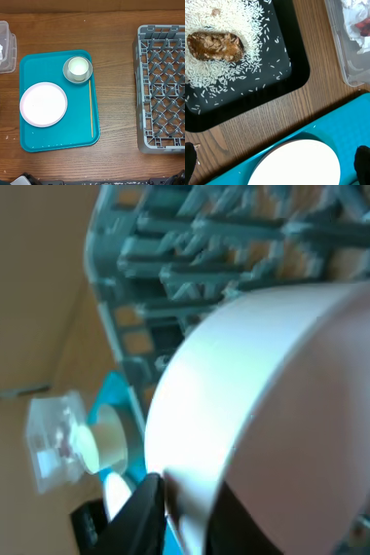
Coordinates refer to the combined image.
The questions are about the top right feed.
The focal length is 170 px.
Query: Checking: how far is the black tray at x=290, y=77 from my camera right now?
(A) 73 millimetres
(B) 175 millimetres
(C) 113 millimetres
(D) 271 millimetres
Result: D
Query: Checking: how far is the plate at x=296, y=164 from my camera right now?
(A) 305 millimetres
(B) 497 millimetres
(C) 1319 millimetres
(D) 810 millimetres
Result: A
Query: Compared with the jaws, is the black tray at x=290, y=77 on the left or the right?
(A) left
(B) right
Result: B
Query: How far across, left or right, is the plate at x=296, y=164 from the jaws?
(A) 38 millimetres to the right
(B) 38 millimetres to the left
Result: A
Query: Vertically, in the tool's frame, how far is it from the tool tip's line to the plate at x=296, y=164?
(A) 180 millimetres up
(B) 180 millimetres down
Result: B
